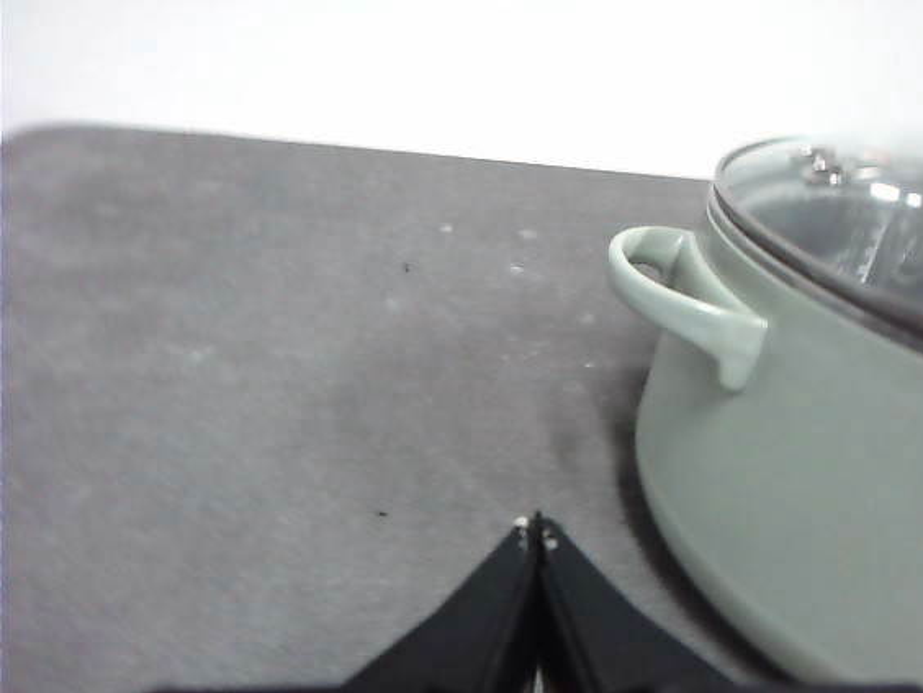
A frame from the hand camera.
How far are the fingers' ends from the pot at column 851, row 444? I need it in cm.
12.2 centimetres
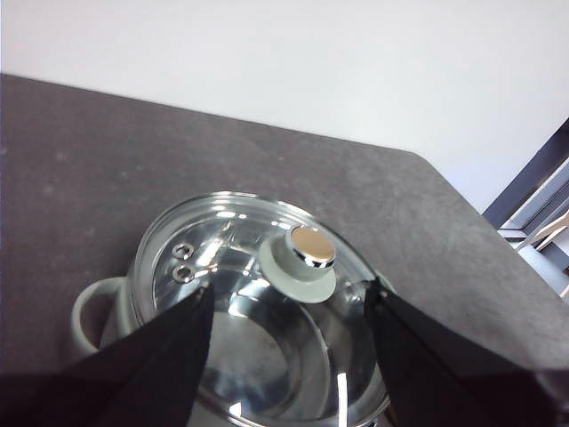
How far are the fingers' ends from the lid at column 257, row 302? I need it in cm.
33.4 centimetres
